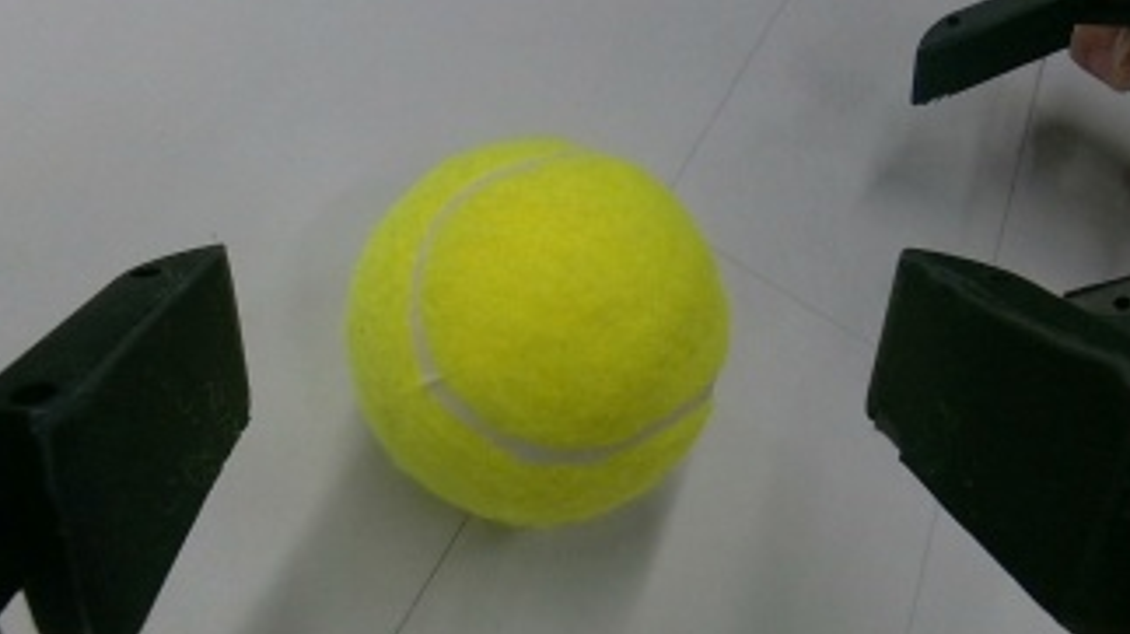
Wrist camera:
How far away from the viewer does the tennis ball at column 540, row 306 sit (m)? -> 0.105
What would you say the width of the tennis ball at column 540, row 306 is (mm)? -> 60
